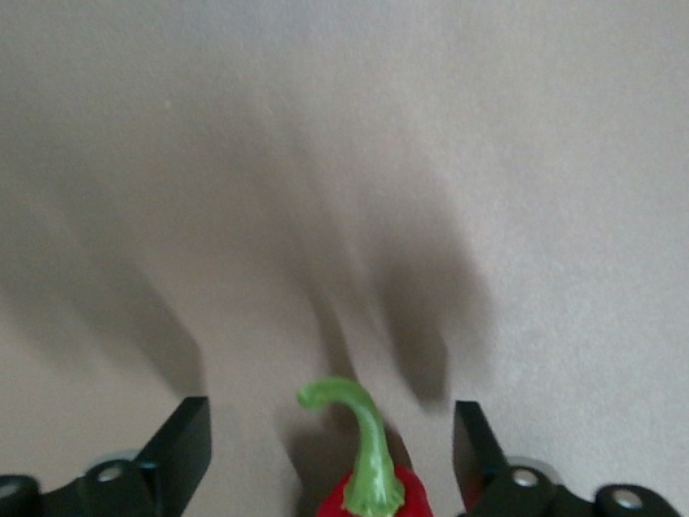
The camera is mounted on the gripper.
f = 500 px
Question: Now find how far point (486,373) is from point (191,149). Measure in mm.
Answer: Best guess: 109 mm.

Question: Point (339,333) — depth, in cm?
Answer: About 15.1 cm from the camera.

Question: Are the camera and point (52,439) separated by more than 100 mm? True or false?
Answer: true

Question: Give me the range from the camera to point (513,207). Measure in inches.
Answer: Close to 5.5 in.

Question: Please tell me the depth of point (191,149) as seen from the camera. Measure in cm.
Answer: Depth: 14.2 cm.

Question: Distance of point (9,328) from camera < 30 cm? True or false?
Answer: true

